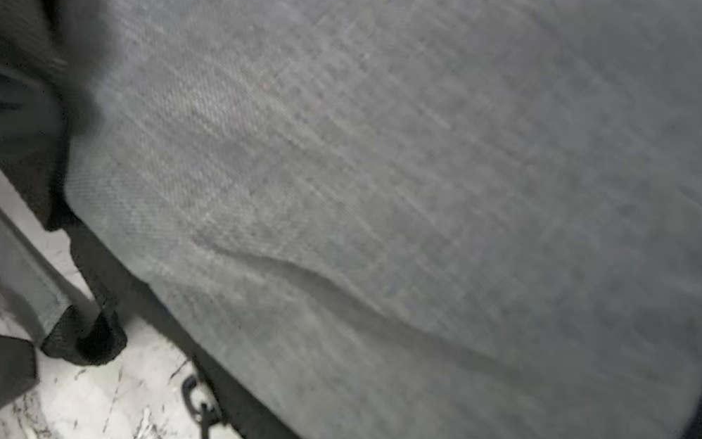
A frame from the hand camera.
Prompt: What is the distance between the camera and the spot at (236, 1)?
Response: Around 11.2 cm

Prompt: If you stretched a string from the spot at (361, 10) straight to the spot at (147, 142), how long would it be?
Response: Around 5.9 cm

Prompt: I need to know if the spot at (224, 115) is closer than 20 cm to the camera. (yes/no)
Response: Yes

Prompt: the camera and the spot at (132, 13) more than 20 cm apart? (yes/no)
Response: No

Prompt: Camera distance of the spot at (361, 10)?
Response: Around 11.0 cm

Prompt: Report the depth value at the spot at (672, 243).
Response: Around 10.8 cm

